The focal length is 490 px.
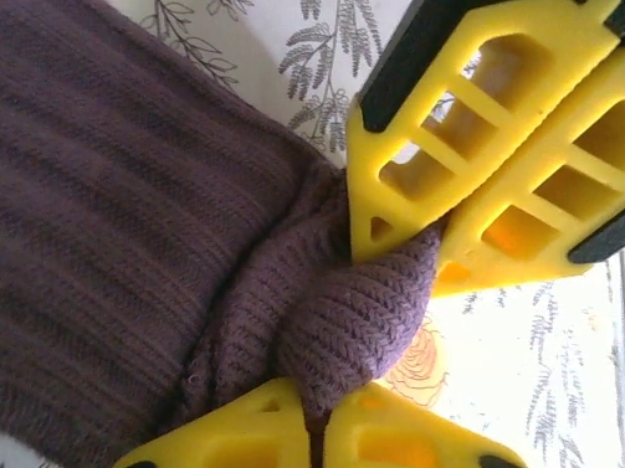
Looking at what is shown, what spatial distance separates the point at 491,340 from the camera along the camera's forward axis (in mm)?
158

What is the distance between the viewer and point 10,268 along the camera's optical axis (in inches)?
3.20

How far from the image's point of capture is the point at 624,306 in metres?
0.210

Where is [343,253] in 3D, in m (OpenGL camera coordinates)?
(0.007, -0.004, -0.102)

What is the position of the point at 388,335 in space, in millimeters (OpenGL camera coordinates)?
(13, -18, -84)

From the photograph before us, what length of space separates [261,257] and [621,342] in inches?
7.15

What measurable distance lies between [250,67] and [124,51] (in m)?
0.033

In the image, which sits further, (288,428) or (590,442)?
(590,442)

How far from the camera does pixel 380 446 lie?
6.9 centimetres

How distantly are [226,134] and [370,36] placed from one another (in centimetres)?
6.9

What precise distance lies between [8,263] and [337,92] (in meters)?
0.096

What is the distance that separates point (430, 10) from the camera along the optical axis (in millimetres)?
70

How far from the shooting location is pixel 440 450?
63 millimetres

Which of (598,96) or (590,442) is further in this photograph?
(590,442)

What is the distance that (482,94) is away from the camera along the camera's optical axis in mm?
75

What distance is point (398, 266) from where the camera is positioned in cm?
9.0

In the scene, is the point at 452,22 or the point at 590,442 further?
the point at 590,442
